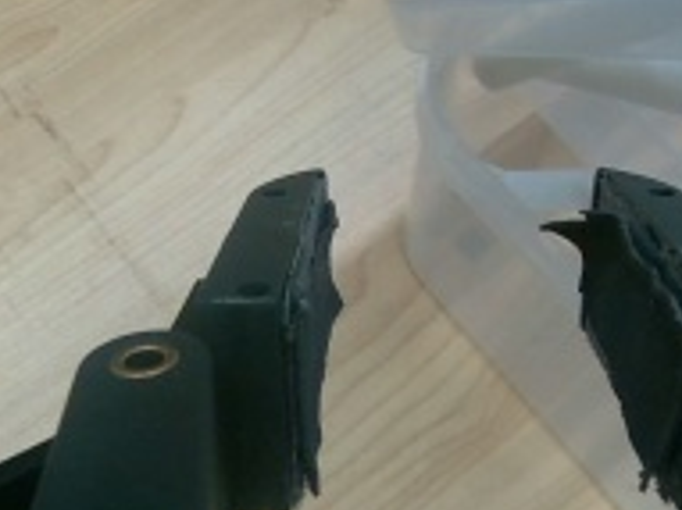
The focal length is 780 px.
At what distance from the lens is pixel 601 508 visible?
0.26 metres

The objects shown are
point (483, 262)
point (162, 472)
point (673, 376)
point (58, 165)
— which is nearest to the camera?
point (162, 472)

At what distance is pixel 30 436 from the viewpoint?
26.2cm

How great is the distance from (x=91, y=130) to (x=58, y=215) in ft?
0.12

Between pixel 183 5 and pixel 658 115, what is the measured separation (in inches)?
7.98

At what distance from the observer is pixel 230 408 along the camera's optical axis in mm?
84

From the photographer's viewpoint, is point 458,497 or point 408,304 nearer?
point 458,497

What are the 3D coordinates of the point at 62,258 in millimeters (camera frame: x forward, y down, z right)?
(284, 1, -99)

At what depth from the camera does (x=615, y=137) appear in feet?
1.01

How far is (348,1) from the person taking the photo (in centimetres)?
32.9

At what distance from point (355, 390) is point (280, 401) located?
189 mm

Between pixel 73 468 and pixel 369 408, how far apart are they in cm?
21.0

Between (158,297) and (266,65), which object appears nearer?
(158,297)

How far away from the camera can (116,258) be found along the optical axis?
284 millimetres

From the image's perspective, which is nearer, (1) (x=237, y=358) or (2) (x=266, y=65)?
(1) (x=237, y=358)

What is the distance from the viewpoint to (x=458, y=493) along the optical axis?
25.8 centimetres

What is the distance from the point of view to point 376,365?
27.3 centimetres

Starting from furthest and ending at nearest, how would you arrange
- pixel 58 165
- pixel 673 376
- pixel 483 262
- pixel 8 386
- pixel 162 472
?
pixel 58 165, pixel 8 386, pixel 483 262, pixel 673 376, pixel 162 472

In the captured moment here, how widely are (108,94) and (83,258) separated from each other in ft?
0.23

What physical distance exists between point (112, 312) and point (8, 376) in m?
0.04

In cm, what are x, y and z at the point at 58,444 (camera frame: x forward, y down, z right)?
(6.6, 1.6, -2.3)

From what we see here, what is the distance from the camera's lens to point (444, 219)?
0.789 feet

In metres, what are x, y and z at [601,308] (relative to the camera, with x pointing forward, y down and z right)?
(0.111, 0.008, 0.039)
